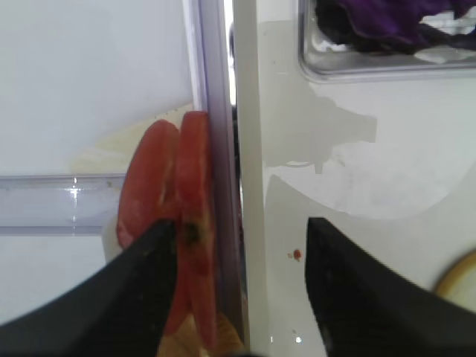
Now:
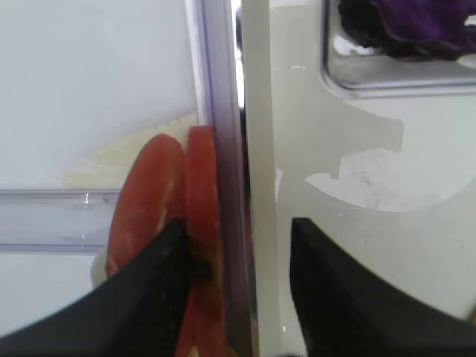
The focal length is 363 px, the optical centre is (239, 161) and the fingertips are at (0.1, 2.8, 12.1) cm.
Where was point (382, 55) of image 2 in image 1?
[353, 51]
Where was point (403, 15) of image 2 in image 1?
[367, 15]
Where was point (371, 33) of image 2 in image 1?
[341, 31]
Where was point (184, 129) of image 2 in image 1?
[181, 118]
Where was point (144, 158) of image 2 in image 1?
[150, 139]
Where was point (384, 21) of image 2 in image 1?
[351, 20]
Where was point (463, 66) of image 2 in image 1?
[419, 59]
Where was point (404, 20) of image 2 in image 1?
[368, 19]
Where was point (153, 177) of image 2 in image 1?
[155, 156]
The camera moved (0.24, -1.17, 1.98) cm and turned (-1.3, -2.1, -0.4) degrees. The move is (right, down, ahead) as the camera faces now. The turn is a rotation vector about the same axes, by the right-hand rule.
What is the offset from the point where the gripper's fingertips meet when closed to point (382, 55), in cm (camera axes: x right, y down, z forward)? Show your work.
In image 1: (353, 51)
Lens distortion: small
Corrected for the turn = (353, 51) rotated by (1.3, 2.1, 0.4) degrees = (369, 41)
Disparity in y = 41 - 55 = -14 px
Pixels from centre = 41 - 161 = -120 px
Depth = (focal length * move down - pixels from centre * move ahead) / disparity = (363 * (-1.17) - (-120) * 1.98) / (-14) = (-424.71 - (-237.6)) / (-14) = -187.11 / (-14) = 13.4 cm
Right of the camera = (x - centre x) * depth / focal length = (382 - 239) * 13.4 / 363 = 5.3 cm
Down from the camera = (y - centre y) * depth / focal length = (55 - 161) * 13.4 / 363 = -3.9 cm
From the fingertips = (right, down, depth) - fingertips = (5.3, -3.9, 13.4) - (0.1, 2.8, 12.1) = (5.2, -6.7, 1.3) cm
Between the fingers? no
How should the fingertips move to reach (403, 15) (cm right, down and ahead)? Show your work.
In image 1: (367, 15)
Lens distortion: small
Corrected for the turn = (367, 15) rotated by (1.3, 2.1, 0.4) degrees = (385, 4)
Disparity in x = 385 - 403 = -18 px
Pixels from centre = 385 - 239 = 146 px
Depth = (focal length * move right - pixels from centre * move ahead) / disparity = (363 * 0.24 - 146 * 1.98) / (-18) = (87.12 - 289.08) / (-18) = -201.96 / (-18) = 11.2 cm
Right of the camera = (x - centre x) * depth / focal length = (403 - 239) * 11.2 / 363 = 5.1 cm
Down from the camera = (y - centre y) * depth / focal length = (15 - 161) * 11.2 / 363 = -4.5 cm
From the fingertips = (right, down, depth) - fingertips = (5.1, -4.5, 11.2) - (0.1, 2.8, 12.1) = (5.0, -7.3, -0.9) cm
Between the fingers? no
